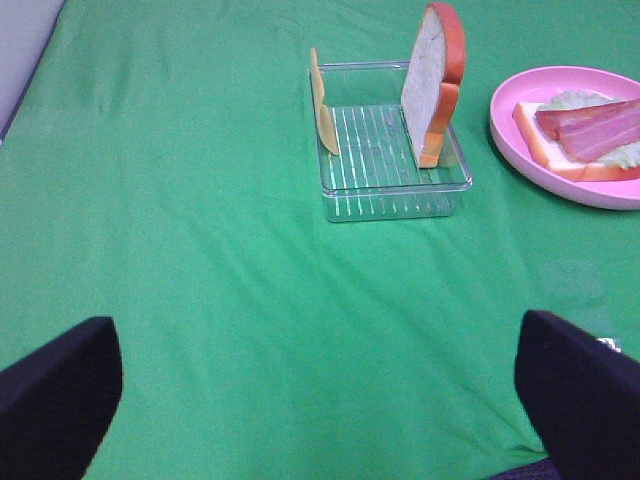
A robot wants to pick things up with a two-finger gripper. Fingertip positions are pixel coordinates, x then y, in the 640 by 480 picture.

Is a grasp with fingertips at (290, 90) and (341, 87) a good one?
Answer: Yes

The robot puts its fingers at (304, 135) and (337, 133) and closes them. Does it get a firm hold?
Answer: Yes

